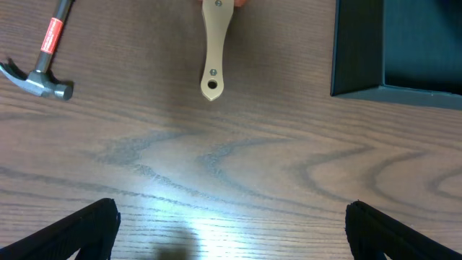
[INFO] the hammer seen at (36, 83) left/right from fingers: left 0.19 metres
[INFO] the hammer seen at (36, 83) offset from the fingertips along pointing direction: 0.15 metres
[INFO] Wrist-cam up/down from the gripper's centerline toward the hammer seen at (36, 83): up
